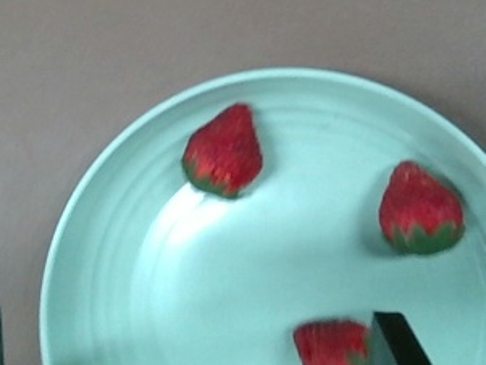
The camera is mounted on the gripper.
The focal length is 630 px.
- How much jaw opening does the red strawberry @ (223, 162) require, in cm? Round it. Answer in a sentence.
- The real-world width of the red strawberry @ (223, 162) is close to 3 centimeters.
